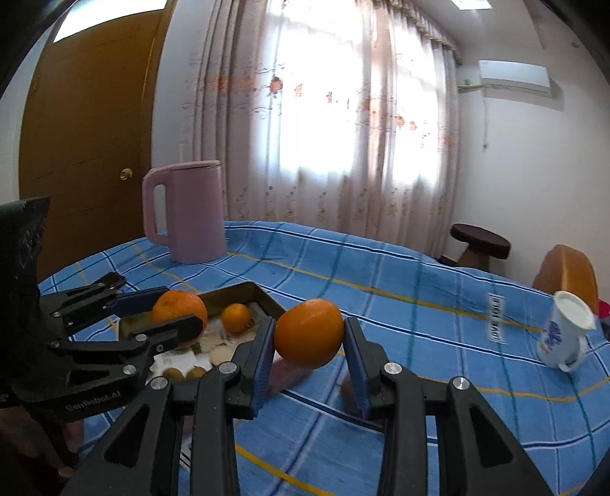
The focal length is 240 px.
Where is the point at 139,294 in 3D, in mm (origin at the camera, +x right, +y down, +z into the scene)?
(-132, 25, 148)

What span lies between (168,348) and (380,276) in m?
0.350

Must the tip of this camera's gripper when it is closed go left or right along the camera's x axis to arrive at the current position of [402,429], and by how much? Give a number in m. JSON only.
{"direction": "right", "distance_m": 0.025}

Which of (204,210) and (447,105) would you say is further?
(447,105)

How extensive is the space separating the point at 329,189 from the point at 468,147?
5.824 feet

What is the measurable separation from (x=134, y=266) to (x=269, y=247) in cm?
31.5

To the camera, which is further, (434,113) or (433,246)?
(433,246)

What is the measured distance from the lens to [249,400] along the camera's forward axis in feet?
0.217

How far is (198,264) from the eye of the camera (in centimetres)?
45.3

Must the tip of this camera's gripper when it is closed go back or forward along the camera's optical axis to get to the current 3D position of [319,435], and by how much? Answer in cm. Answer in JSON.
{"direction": "forward", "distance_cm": 3.5}

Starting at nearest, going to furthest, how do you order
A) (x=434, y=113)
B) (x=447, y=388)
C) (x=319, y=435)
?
(x=447, y=388) < (x=319, y=435) < (x=434, y=113)

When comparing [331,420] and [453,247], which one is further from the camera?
[453,247]

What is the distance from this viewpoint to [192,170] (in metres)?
0.391

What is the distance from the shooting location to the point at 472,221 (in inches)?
76.91

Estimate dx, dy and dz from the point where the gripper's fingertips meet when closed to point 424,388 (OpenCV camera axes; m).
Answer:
(0.040, 0.008, -0.062)

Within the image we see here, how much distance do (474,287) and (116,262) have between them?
717 mm

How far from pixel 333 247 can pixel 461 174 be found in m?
2.318

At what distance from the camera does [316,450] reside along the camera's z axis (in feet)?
0.490

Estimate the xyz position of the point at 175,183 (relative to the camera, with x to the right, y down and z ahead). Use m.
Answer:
(-0.261, -0.157, 0.393)

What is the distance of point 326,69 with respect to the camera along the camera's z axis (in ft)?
3.239

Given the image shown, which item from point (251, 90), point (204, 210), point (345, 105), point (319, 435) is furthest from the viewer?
point (345, 105)

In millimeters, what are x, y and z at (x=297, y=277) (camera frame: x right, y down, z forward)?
(-19, 26, 424)

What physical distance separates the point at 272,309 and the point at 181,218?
29.2cm

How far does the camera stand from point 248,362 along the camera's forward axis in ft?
0.267

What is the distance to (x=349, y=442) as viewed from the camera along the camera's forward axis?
15.7 centimetres

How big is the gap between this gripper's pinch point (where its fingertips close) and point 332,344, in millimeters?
26

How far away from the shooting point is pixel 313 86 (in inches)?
39.55
